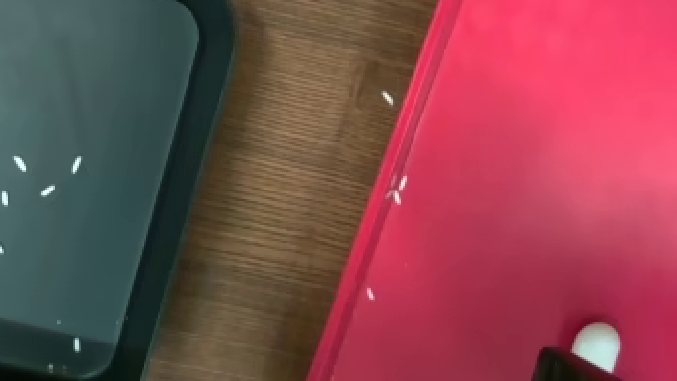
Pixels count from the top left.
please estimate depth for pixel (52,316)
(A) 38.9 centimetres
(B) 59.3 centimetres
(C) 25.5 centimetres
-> C
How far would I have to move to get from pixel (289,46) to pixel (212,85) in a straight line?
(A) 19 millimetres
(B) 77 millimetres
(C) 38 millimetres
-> C
